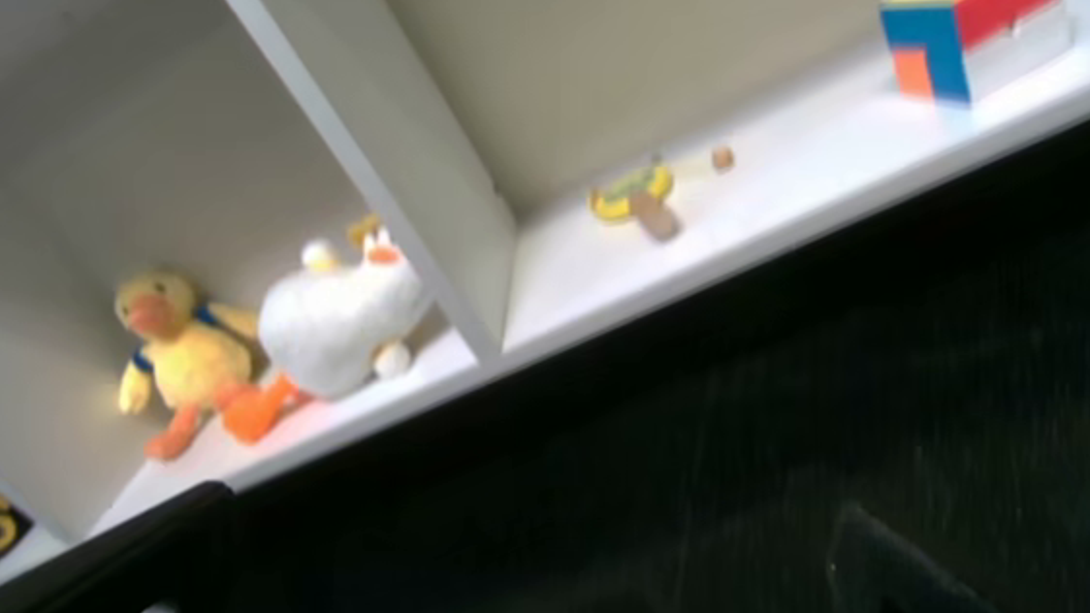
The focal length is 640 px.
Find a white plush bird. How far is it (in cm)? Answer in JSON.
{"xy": [340, 319], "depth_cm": 34.7}
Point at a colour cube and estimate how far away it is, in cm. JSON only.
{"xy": [970, 20], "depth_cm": 27.3}
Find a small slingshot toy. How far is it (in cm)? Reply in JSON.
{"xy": [635, 194], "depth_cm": 38.2}
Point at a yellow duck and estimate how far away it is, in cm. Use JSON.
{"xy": [173, 355], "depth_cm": 44.8}
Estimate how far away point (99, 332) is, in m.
0.466
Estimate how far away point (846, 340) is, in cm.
33.9
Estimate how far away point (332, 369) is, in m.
0.358
